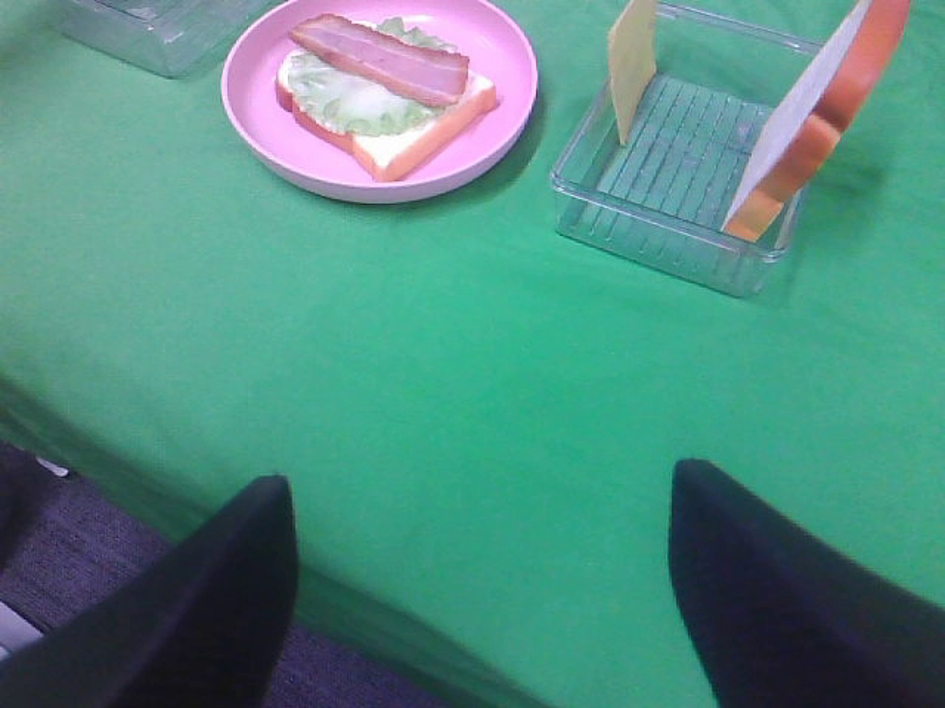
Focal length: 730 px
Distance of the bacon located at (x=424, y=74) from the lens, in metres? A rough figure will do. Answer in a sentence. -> Measured from the camera, the bacon located at (x=424, y=74) is 0.48 metres away.
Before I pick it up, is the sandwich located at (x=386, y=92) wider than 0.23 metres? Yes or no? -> No
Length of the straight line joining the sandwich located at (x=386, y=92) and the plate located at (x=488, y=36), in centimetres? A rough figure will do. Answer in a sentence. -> A straight line from the sandwich located at (x=386, y=92) to the plate located at (x=488, y=36) would be 10 centimetres long.
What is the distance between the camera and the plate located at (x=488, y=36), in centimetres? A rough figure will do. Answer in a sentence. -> Along the camera's viewing axis, the plate located at (x=488, y=36) is 53 centimetres out.
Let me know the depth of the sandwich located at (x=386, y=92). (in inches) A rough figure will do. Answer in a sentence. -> In camera coordinates, the sandwich located at (x=386, y=92) has a depth of 19 inches.
